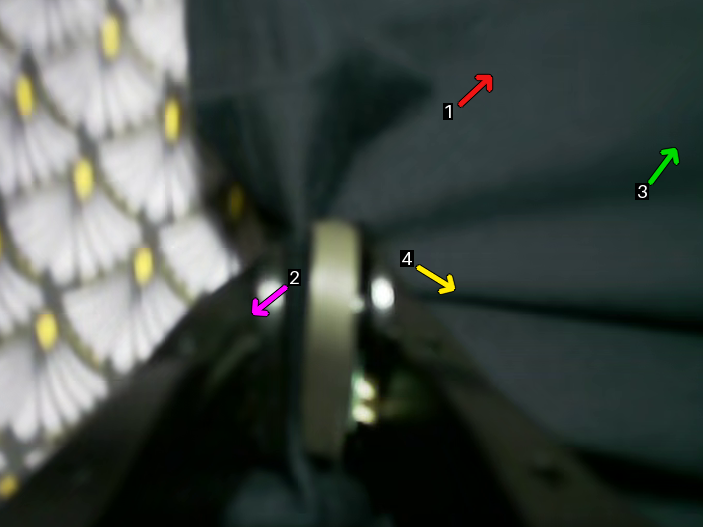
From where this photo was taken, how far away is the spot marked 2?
Around 93 millimeters.
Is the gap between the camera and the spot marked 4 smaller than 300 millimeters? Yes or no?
Yes.
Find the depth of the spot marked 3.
Around 139 millimeters.
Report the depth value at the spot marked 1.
Around 143 millimeters.
